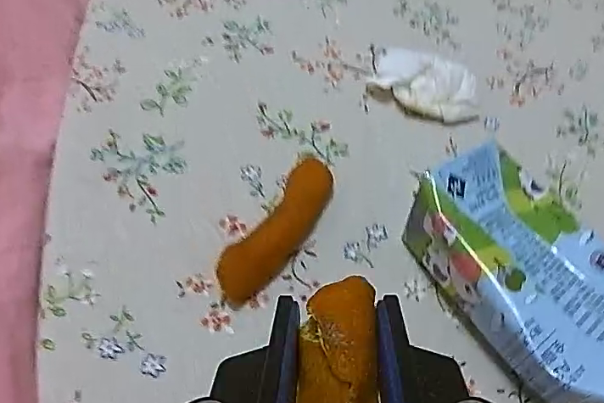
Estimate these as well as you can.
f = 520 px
If this photo were flipped horizontally, left to right, would the orange peel be on the left or right side of the crumpled white tissue? -> right
Would the crumpled white tissue be right of centre in a horizontally flipped copy of this image? -> no
Would the centre of the photo get closer to the blue milk carton at (547,293) if the blue milk carton at (547,293) were nudged slightly leftward? -> yes
Should the photographer's focus distance for the crumpled white tissue be set farther or nearer compared with that for the orange peel? -> farther
Suppose someone pokes the blue milk carton at (547,293) so it slides left in the picture; does it go toward the centre or away from the centre of the frame? -> toward the centre
If I tell someone to run a cable straight from the camera to one object, which needs more cable, the orange peel or the crumpled white tissue? -> the crumpled white tissue
